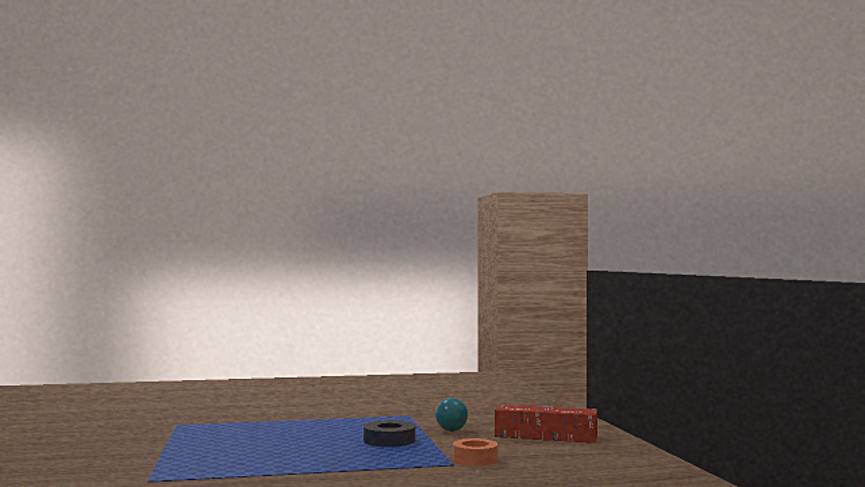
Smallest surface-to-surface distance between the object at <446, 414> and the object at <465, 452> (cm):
11 cm
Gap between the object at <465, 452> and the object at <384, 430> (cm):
8 cm
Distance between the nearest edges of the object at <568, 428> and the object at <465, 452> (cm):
10 cm
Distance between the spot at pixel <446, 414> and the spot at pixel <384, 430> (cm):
11 cm
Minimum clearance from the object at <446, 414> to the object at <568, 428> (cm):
4 cm
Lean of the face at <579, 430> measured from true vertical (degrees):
0°
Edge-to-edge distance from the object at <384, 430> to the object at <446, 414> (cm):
5 cm
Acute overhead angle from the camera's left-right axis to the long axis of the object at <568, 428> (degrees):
15°
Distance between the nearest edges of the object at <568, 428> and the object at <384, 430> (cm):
10 cm
